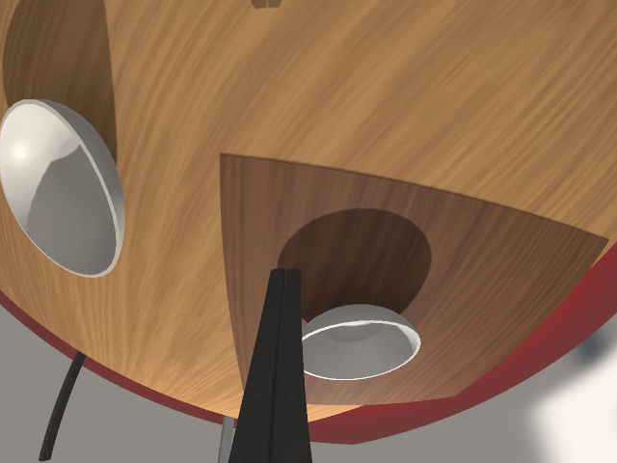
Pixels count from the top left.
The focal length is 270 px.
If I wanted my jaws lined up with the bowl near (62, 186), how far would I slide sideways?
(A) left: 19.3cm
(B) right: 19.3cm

(A) left: 19.3cm

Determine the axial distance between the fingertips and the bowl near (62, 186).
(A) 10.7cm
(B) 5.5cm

(B) 5.5cm

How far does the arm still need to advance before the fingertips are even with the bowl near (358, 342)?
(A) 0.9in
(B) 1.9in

(B) 1.9in

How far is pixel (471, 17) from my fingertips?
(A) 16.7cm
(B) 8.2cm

(A) 16.7cm

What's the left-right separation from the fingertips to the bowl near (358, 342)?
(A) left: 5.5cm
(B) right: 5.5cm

(B) right: 5.5cm

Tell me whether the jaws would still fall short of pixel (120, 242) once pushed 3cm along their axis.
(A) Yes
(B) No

(B) No

